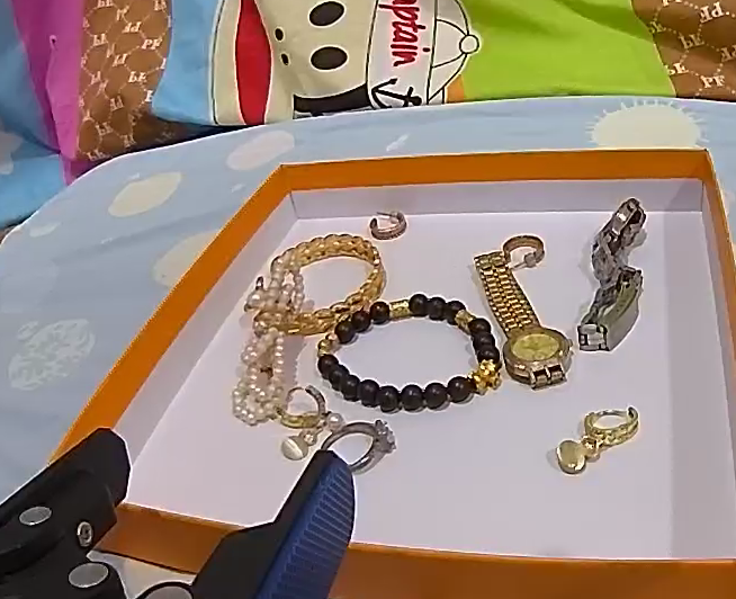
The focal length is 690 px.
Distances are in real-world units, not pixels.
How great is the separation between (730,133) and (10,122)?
0.63 metres

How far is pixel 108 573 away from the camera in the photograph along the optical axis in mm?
98

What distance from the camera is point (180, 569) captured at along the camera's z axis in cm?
19.8

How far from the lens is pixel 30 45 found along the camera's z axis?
61.4cm

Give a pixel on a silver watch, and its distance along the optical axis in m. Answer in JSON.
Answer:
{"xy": [616, 280], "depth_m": 0.247}

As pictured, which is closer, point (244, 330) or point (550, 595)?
point (550, 595)

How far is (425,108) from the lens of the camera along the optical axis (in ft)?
1.43

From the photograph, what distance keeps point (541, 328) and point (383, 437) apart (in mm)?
69

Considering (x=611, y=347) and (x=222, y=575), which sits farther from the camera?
(x=611, y=347)

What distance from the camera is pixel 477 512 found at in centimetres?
19.2

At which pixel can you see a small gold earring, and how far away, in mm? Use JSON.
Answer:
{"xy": [599, 438], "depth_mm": 199}

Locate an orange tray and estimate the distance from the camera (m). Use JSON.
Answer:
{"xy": [433, 573], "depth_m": 0.153}

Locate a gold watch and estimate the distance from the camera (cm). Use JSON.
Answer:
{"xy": [529, 337], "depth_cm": 23.7}

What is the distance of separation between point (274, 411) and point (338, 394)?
0.078 ft

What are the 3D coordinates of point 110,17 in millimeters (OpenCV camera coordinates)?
(-261, -261, 603)

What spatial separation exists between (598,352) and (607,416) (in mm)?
31

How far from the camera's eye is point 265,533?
95 millimetres

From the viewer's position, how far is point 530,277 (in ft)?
0.90

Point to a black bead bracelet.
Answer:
[411,354]

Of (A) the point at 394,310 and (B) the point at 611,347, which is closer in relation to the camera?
(B) the point at 611,347

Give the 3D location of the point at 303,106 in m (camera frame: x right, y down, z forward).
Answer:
(-0.054, -0.146, 0.525)

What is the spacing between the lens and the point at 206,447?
0.24m
